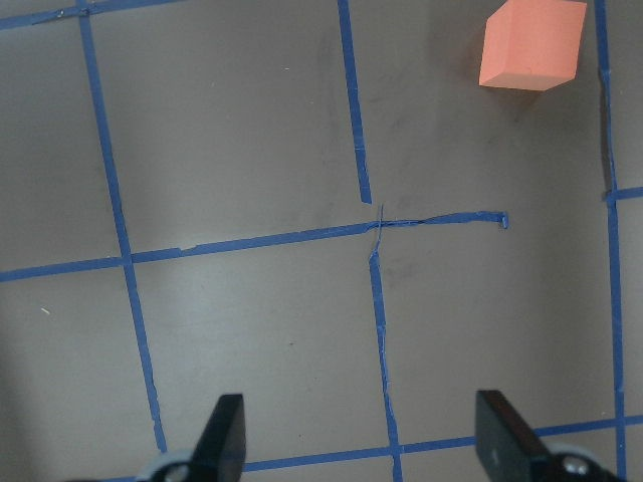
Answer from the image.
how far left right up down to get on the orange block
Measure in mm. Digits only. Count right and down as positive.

(+157, -203)

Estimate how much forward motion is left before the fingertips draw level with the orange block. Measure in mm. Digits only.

244

